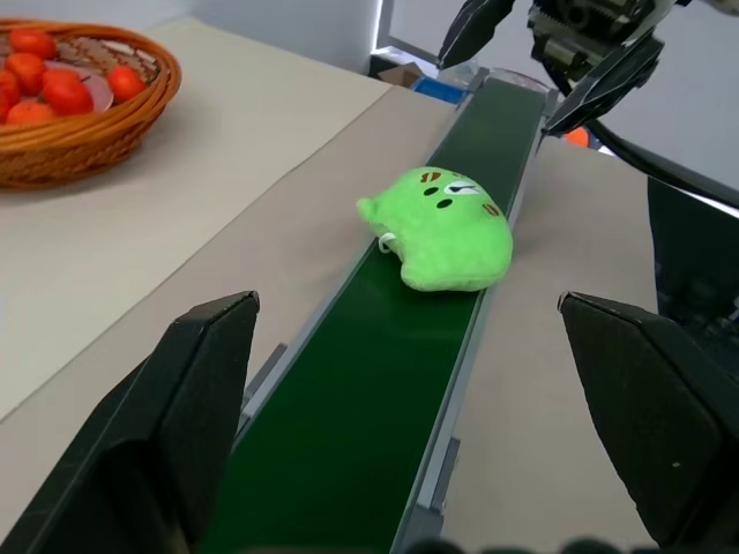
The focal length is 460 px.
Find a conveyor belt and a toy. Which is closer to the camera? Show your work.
Conveyor belt: at (381, 382), depth ≈ 20.2 cm
Toy: at (445, 231), depth ≈ 25.0 cm
Comparison: 20.2 < 25.0
Answer: conveyor belt
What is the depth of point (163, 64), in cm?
44.9
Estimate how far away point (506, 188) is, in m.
0.359
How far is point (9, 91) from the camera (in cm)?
40.0
